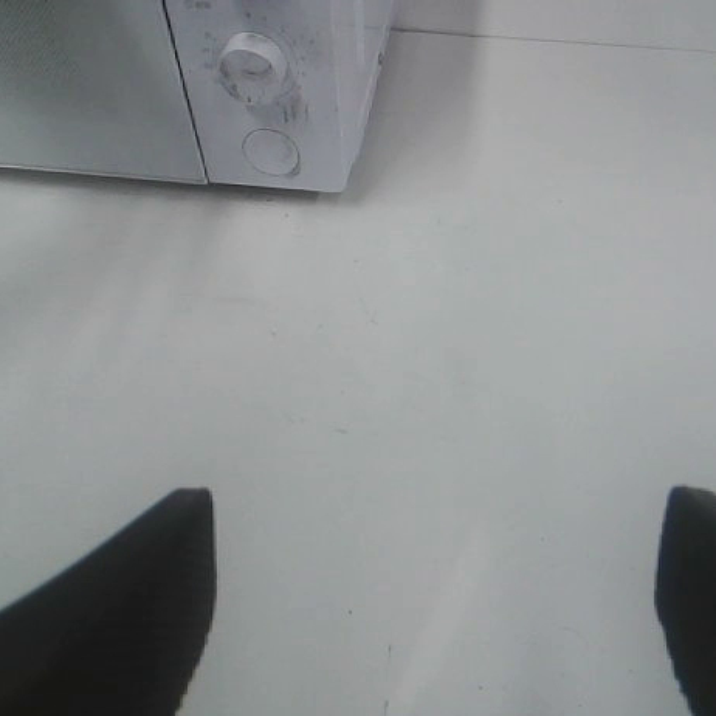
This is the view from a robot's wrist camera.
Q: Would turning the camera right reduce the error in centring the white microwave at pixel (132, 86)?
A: no
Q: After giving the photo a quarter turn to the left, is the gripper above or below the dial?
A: above
